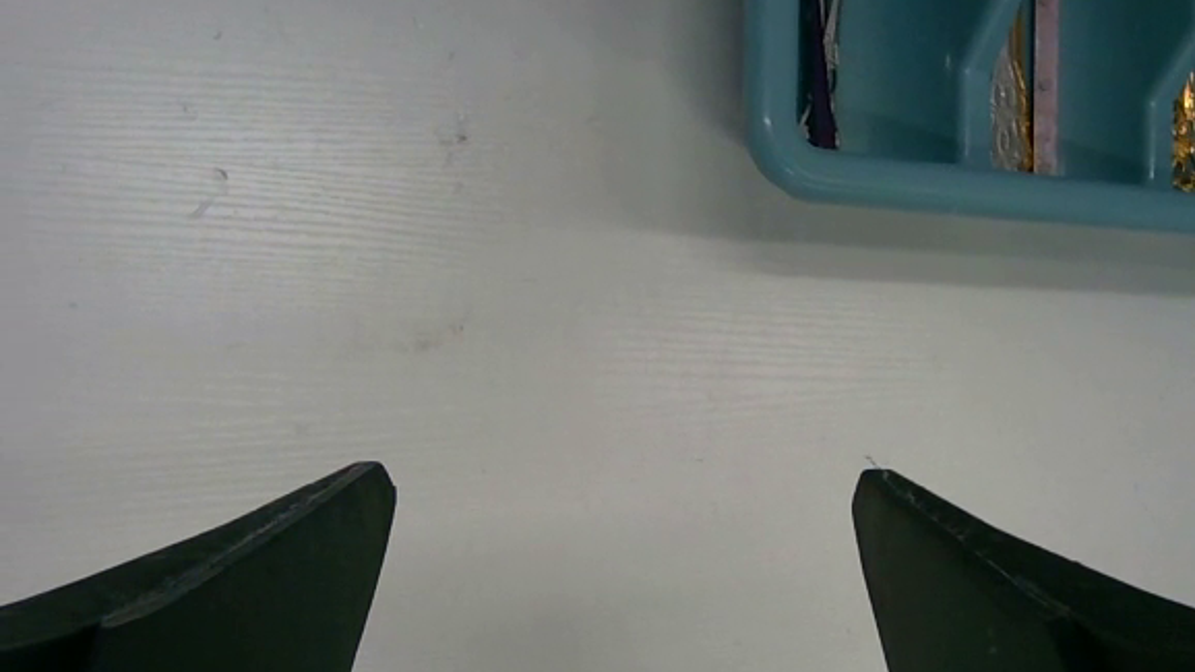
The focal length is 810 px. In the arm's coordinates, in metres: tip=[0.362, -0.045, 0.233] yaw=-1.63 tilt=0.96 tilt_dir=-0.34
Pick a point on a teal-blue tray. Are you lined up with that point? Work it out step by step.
Teal-blue tray: at (1165, 5)
Where the gripper would land if lowered vertically: (458, 441)
Error right in the image ≈ 0.336 m
Error up in the image ≈ 0.219 m
Image right, in the arm's axes = (cos(yaw), sin(yaw)) = (cos(-1.63), sin(-1.63)) = (-0.059, -0.998)
Image up, in the arm's axes = (-sin(yaw), cos(yaw)) = (0.998, -0.059)
Move = error right × image right + error up × image up = 0.336 × (-0.059, -0.998) + 0.219 × (0.998, -0.059) = (0.199, -0.348) m
Target = tip + move = (0.362, -0.045) + (0.199, -0.348) = (0.561, -0.393) m
Distance to move = √(0.199² + (-0.348)²) = 0.401 m
Lined up (within 0.02 m)? 0.401 ≥ 0.02, so no
